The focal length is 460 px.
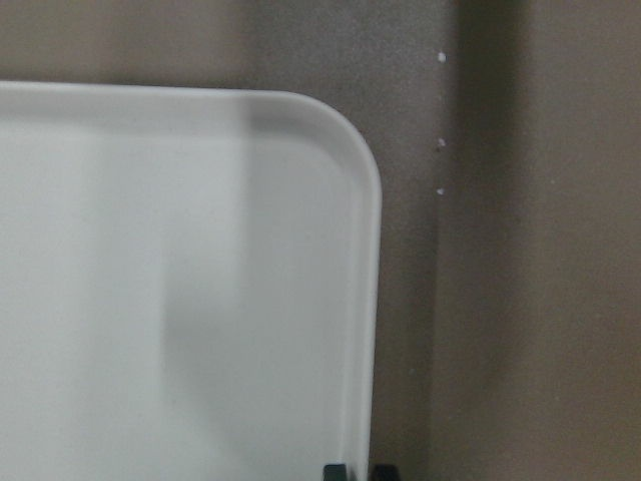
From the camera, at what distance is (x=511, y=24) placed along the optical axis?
0.534ft

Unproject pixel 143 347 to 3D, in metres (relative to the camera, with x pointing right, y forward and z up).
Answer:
(-0.063, 0.164, -0.038)

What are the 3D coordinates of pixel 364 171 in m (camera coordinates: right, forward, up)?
(0.015, 0.161, 0.023)

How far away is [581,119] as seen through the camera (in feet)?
0.524

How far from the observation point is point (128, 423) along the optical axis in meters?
0.163

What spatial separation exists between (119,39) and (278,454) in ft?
0.523

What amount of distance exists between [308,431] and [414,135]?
10.9 centimetres

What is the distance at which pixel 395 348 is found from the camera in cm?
15.7

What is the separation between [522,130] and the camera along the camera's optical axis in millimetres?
160

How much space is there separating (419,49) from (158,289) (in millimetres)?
125

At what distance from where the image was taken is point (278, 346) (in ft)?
0.531

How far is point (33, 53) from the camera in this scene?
0.561 ft

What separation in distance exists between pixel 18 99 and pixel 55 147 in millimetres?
20

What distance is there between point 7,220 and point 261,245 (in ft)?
0.306

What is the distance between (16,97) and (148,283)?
80mm

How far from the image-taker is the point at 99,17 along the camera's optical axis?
0.560 feet

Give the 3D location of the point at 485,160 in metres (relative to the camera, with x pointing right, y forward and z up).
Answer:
(0.057, 0.160, 0.027)

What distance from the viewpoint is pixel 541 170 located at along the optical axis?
159mm
